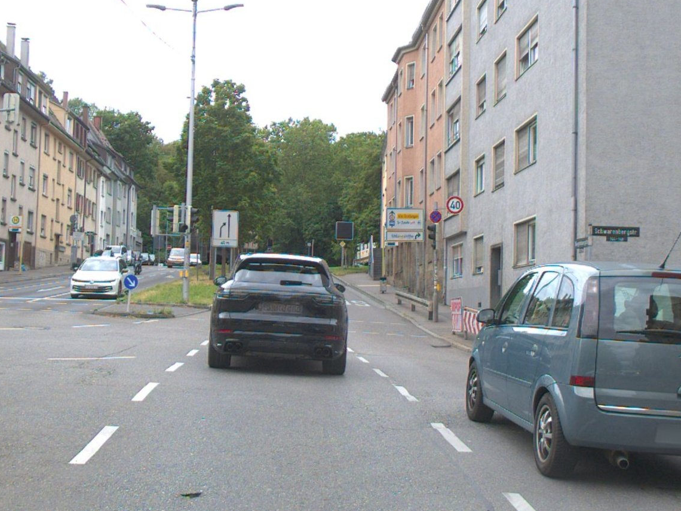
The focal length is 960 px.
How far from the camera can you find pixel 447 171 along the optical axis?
132 ft

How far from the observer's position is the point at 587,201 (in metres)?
22.6

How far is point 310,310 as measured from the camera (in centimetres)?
1272

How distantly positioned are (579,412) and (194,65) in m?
27.6

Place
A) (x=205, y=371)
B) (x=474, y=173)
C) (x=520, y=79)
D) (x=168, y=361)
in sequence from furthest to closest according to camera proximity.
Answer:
(x=474, y=173) → (x=520, y=79) → (x=168, y=361) → (x=205, y=371)

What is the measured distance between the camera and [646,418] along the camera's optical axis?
6.55 m

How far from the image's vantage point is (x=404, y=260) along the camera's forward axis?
5415 centimetres

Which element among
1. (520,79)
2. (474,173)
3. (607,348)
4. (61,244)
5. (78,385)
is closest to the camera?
(607,348)

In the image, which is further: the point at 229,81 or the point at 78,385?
the point at 229,81

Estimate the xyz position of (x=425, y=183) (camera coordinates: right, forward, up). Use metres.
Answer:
(4.08, 46.59, 3.32)

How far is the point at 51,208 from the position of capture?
74.3 metres

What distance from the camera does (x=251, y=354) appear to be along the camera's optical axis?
13.0 m

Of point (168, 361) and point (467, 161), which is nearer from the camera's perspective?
point (168, 361)

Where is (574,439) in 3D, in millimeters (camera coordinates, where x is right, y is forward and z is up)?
(1632, 6823, -1222)

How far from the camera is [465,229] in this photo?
36.4 meters

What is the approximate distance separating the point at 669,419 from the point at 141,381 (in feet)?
21.7

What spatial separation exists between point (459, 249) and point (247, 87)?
53.3 feet

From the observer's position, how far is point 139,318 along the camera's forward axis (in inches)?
1046

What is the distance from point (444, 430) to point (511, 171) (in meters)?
21.8

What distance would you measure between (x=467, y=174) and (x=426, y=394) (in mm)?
25160

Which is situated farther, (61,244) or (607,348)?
(61,244)

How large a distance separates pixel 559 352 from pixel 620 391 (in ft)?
2.56

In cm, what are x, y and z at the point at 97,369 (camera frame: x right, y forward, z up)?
(-321, 1259, -144)
